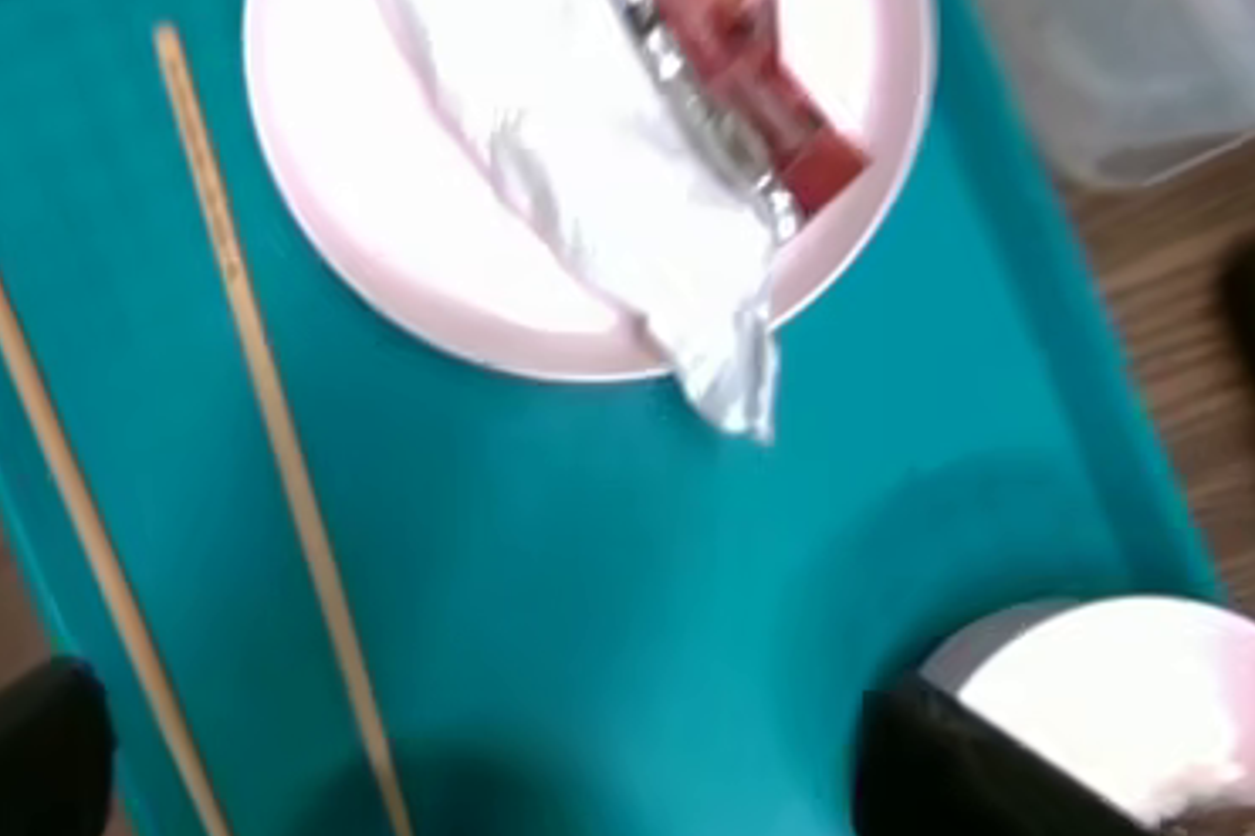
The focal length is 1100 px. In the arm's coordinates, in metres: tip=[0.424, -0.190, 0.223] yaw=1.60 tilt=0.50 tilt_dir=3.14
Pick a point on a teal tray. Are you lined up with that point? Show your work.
Teal tray: at (759, 600)
Going straight down, the gripper lands at: (467, 477)
Offset right in the picture ~ 0.085 m
Offset up in the picture ~ -0.034 m
Picture right, in the arm's axes = (cos(yaw), sin(yaw)) = (cos(1.60), sin(1.60)) = (-0.029, 1.000)
Picture up, in the arm's axes = (-sin(yaw), cos(yaw)) = (-1.000, -0.029)
Move = offset right * picture right + offset up * picture up = 0.085 * (-0.029, 1.000) + (-0.034) * (-1.000, -0.029) = (0.032, 0.086) m
New position = tip + move = (0.424, -0.190) + (0.032, 0.086) = (0.456, -0.104) m
Length of the move = sqrt(0.032**2 + 0.086**2) = 0.092 m
Lined up (within 0.02 m)? 0.092 >= 0.02, so no
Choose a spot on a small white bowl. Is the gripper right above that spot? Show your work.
Small white bowl: at (1128, 712)
Going straight down, the gripper lands at: (467, 477)
Offset right in the picture ~ 0.179 m
Offset up in the picture ~ -0.059 m
Picture right, in the arm's axes = (cos(yaw), sin(yaw)) = (cos(1.60), sin(1.60)) = (-0.029, 1.000)
Picture up, in the arm's axes = (-sin(yaw), cos(yaw)) = (-1.000, -0.029)
Move = offset right * picture right + offset up * picture up = 0.179 * (-0.029, 1.000) + (-0.059) * (-1.000, -0.029) = (0.054, 0.181) m
New position = tip + move = (0.424, -0.190) + (0.054, 0.181) = (0.478, -0.009) m
Length of the move = sqrt(0.054**2 + 0.181**2) = 0.189 m
Lined up (within 0.02 m)? 0.189 >= 0.02, so no
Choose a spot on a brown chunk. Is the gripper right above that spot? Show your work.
Brown chunk: at (1246, 834)
Going straight down, the gripper lands at: (467, 477)
Offset right in the picture ~ 0.209 m
Offset up in the picture ~ -0.090 m
Picture right, in the arm's axes = (cos(yaw), sin(yaw)) = (cos(1.60), sin(1.60)) = (-0.029, 1.000)
Picture up, in the arm's axes = (-sin(yaw), cos(yaw)) = (-1.000, -0.029)
Move = offset right * picture right + offset up * picture up = 0.209 * (-0.029, 1.000) + (-0.090) * (-1.000, -0.029) = (0.084, 0.212) m
New position = tip + move = (0.424, -0.190) + (0.084, 0.212) = (0.508, 0.022) m
Length of the move = sqrt(0.084**2 + 0.212**2) = 0.228 m
Lined up (within 0.02 m)? 0.228 >= 0.02, so no
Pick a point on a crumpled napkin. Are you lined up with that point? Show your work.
Crumpled napkin: at (502, 89)
Going straight down, the gripper lands at: (467, 477)
Offset right in the picture ~ 0.007 m
Offset up in the picture ~ 0.107 m
Picture right, in the arm's axes = (cos(yaw), sin(yaw)) = (cos(1.60), sin(1.60)) = (-0.029, 1.000)
Picture up, in the arm's axes = (-sin(yaw), cos(yaw)) = (-1.000, -0.029)
Move = offset right * picture right + offset up * picture up = 0.007 * (-0.029, 1.000) + 0.107 * (-1.000, -0.029) = (-0.107, 0.004) m
New position = tip + move = (0.424, -0.190) + (-0.107, 0.004) = (0.317, -0.186) m
Length of the move = sqrt((-0.107)**2 + 0.004**2) = 0.107 m
Lined up (within 0.02 m)? 0.107 >= 0.02, so no
